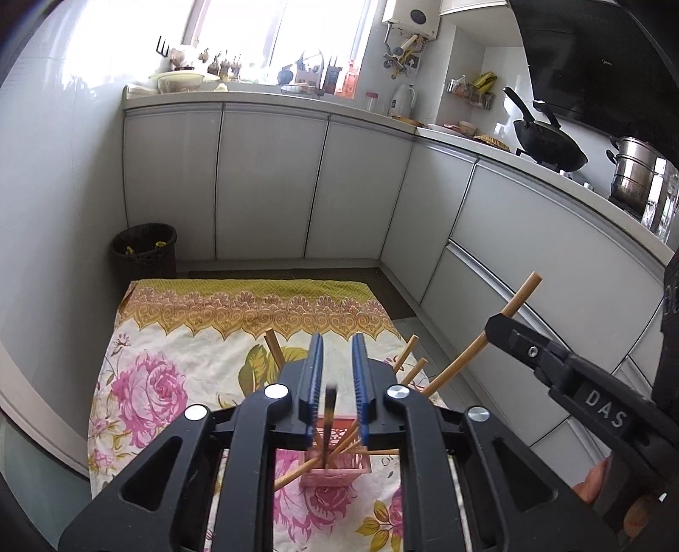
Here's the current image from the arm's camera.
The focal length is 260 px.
<question>I need to know which of the surface at (191, 274) and the surface at (409, 298) is farther from the camera. Reply in plain English.</question>
<answer>In terms of distance to the camera, between the surface at (191, 274) and the surface at (409, 298) the larger belongs to the surface at (409, 298).</answer>
<question>Which is farther from the spot the photo was taken from, the surface at (367, 276) or the surface at (475, 283)? Reply in plain English.</question>
<answer>For the surface at (367, 276) versus the surface at (475, 283), the deeper object is the surface at (367, 276).</answer>
<question>Give an estimate of the distance between the surface at (409, 298) and the surface at (475, 283). Reply in plain English.</question>
<answer>The Euclidean distance from the surface at (409, 298) to the surface at (475, 283) measures 0.420 m.</answer>
